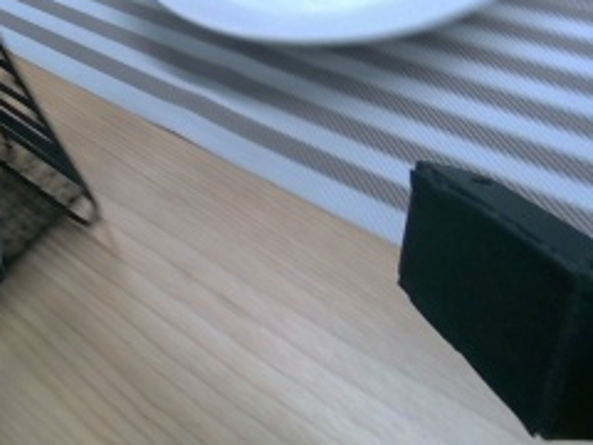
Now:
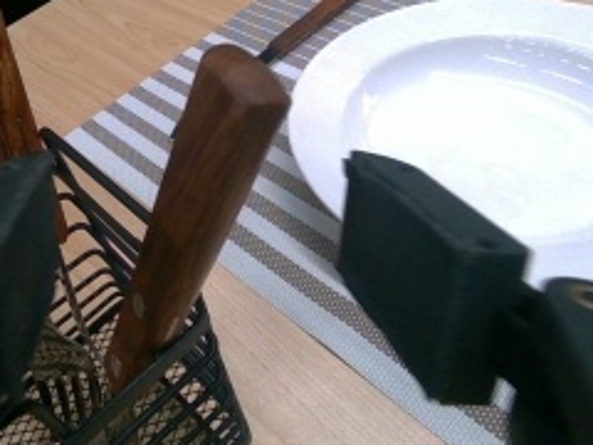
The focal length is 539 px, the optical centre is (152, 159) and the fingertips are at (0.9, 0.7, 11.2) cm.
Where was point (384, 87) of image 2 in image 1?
out of view
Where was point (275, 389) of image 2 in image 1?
[124, 171]
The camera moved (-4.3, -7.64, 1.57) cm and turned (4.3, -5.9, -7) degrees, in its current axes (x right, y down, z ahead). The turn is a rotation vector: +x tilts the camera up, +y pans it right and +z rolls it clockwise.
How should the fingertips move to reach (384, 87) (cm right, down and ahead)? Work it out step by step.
Same point in image 1: out of view, so can't triangulate
Depth ≈ 32.4 cm
Right of the camera = (x - centre x) × depth / focal length = (384 - 152) × 32.4 / 539 = 13.9 cm
Down from the camera = (y - centre y) × depth / focal length = (87 - 159) × 32.4 / 539 = -4.3 cm
Offset = (right, down, depth) - fingertips = (13.9, -4.3, 32.4) - (0.9, 0.7, 11.2) = (13.0, -5.0, 21.2) cm
If I closed now, would that point be between the fingertips? no
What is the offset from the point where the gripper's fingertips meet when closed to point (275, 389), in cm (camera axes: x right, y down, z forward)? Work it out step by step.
Same point in image 1: (124, 171)
Lens distortion: small
With the camera's turn undone = (124, 171) rotated by (-4.3, 5.9, 7) degrees = (176, 211)
Parallax in y = 211 - 389 = -178 px
Pixels from centre = 211 - 159 = 52 px
Depth = (focal length × move down - pixels from centre × move ahead) / parallax = (539 × (-7.64) - 52 × 1.57) / (-178) = (-4117.96 - 81.64) / (-178) = -4199.6 / (-178) = 23.6 cm
Right of the camera = (x - centre x) × depth / focal length = (275 - 152) × 23.6 / 539 = 5.4 cm
Down from the camera = (y - centre y) × depth / focal length = (389 - 159) × 23.6 / 539 = 10.1 cm
Offset = (right, down, depth) - fingertips = (5.4, 10.1, 23.6) - (0.9, 0.7, 11.2) = (4.5, 9.4, 12.4) cm
If I closed now, would that point be between the fingertips? no
